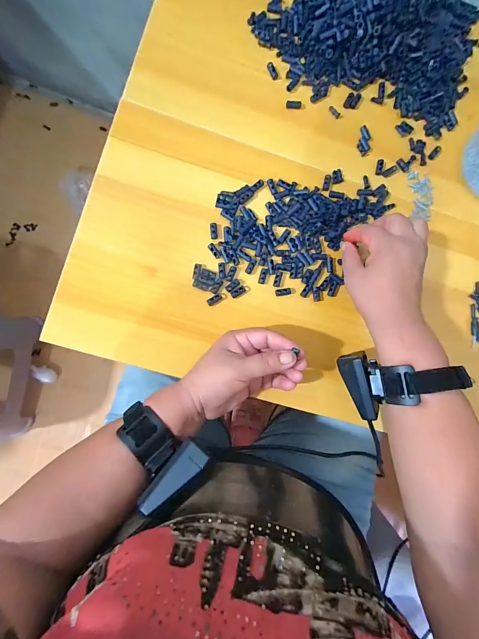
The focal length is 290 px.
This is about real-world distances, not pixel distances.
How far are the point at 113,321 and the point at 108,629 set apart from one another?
0.249m

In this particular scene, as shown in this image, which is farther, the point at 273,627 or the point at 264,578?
the point at 264,578

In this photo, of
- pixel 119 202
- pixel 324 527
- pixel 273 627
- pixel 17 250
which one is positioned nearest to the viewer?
pixel 273 627

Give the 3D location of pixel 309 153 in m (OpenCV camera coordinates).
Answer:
(0.088, -0.208, 0.361)

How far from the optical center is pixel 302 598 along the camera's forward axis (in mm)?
185

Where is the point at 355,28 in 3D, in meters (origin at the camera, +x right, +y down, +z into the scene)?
(0.138, -0.345, 0.344)

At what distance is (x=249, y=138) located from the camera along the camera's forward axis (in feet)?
1.171

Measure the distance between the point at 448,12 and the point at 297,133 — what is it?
0.861ft

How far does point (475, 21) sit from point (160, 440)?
0.654m

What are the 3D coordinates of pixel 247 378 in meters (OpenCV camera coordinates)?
(0.007, 0.056, 0.274)

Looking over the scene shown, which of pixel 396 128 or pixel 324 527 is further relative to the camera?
pixel 396 128

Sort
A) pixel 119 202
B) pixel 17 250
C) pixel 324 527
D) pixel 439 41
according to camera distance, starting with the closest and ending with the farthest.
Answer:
pixel 324 527
pixel 119 202
pixel 439 41
pixel 17 250

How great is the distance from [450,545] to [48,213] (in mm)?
1059

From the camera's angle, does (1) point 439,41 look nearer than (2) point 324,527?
No

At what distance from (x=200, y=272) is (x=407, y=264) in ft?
0.697

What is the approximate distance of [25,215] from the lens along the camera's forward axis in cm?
81.8

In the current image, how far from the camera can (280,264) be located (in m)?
0.348

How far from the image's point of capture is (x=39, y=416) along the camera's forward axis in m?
0.787

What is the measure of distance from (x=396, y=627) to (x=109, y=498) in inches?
8.68

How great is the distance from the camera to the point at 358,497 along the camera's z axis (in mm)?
412

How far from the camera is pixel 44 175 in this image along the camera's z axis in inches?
32.78

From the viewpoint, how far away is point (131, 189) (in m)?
0.336

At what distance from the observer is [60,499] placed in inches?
9.06
